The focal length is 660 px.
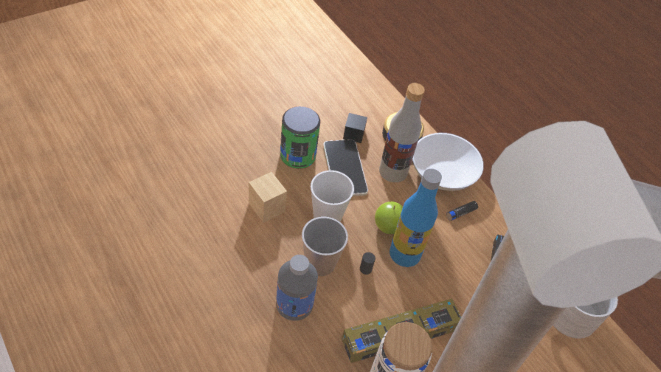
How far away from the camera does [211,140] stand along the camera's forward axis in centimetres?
135.5

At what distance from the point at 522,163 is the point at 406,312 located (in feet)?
2.521

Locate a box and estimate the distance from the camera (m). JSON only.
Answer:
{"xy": [373, 331], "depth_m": 1.087}

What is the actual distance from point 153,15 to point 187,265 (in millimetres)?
702

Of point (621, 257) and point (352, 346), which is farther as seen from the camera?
point (352, 346)

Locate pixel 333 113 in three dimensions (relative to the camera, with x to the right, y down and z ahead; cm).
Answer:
(0.7, -15.8, 143.8)

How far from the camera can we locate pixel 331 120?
1.423m

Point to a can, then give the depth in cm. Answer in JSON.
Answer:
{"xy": [299, 136], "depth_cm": 125.2}

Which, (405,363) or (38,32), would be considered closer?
(405,363)

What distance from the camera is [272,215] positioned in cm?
124.5

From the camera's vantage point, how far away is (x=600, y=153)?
0.369 metres

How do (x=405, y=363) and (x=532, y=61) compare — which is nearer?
(x=405, y=363)

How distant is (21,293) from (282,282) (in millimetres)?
445

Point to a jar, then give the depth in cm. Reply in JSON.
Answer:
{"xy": [403, 350], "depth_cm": 95.5}

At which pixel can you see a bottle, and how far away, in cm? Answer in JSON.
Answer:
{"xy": [416, 221], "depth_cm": 110.5}

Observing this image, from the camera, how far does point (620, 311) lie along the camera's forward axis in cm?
209.3

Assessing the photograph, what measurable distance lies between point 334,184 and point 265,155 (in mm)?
183

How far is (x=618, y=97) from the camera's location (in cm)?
272.3

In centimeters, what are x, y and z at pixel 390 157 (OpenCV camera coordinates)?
(11.7, -5.5, 128.5)

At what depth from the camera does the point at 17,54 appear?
4.759 feet

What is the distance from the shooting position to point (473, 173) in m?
1.346
